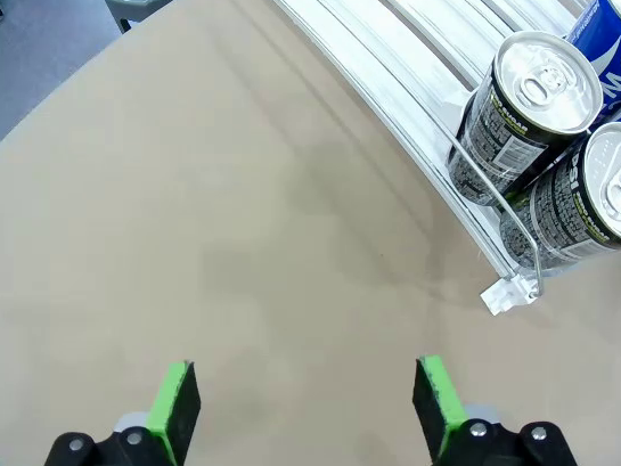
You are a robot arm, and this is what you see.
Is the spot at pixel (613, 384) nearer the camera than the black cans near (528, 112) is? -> No
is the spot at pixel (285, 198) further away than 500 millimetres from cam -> No
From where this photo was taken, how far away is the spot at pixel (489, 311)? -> 247 millimetres
